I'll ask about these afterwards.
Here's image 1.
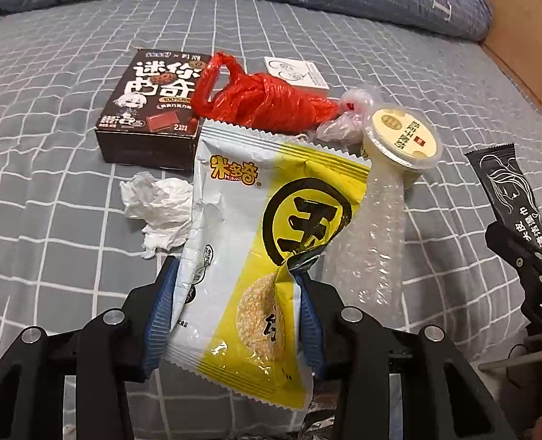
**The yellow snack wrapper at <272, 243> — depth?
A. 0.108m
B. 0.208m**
A

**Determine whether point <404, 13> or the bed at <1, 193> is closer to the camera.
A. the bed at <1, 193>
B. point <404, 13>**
A

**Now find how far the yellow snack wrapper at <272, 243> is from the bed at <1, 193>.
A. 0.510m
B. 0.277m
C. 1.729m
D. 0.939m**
B

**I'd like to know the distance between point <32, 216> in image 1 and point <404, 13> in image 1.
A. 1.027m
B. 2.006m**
A

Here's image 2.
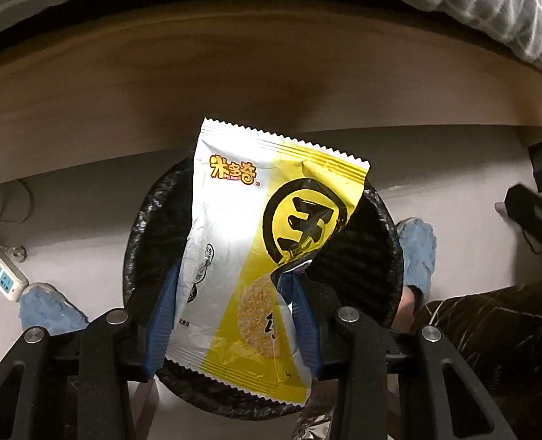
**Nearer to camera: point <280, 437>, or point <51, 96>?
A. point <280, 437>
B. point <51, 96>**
B

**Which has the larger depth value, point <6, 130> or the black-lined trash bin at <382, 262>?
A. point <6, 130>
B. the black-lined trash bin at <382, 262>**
B

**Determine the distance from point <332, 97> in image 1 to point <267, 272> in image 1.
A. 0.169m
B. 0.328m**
B

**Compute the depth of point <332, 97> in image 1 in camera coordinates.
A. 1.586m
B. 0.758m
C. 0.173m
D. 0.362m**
D

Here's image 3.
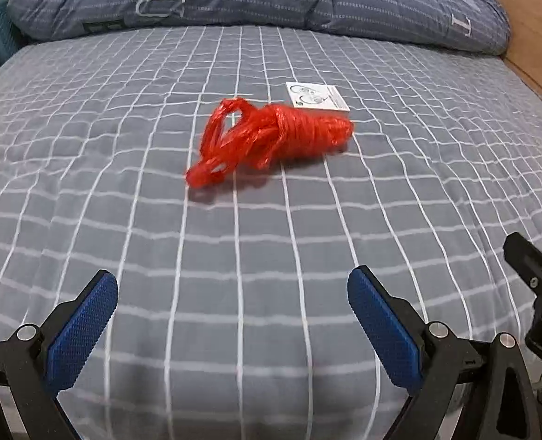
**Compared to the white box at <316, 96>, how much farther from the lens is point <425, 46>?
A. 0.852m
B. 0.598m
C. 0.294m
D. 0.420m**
D

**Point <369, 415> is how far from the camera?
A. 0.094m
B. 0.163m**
B

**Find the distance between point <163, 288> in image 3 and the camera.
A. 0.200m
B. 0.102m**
A

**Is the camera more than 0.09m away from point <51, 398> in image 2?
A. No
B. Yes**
A

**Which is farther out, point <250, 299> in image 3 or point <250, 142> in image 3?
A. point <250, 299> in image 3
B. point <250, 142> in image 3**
B

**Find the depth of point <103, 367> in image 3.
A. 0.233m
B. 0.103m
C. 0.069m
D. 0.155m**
D

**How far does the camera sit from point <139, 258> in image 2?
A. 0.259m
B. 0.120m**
A

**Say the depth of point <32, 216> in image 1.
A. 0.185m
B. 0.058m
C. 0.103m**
A

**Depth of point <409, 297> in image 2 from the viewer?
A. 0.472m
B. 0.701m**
A

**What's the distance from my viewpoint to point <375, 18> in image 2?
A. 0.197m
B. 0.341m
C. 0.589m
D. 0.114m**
D

